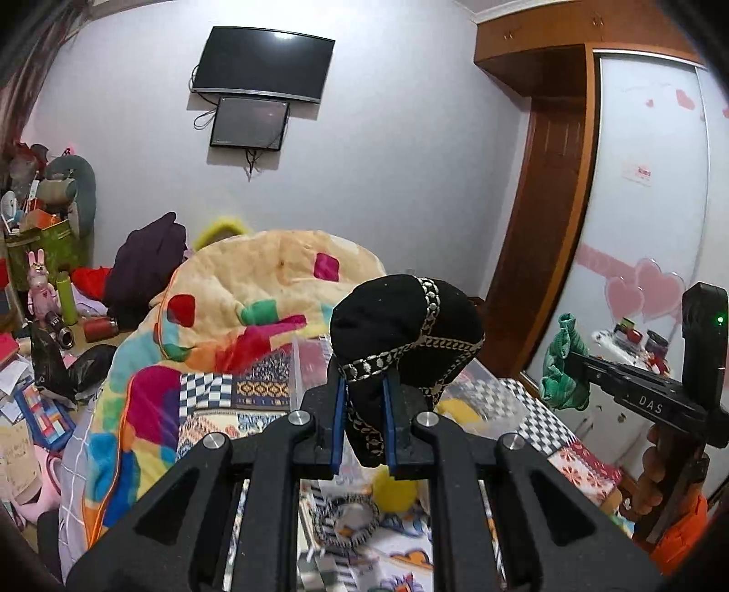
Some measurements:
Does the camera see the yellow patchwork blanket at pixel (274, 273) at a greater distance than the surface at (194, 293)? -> Yes.
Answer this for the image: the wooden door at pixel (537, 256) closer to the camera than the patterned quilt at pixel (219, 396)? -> No.
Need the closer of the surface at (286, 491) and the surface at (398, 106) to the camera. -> The surface at (286, 491).
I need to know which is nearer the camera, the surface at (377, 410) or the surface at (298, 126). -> The surface at (377, 410).
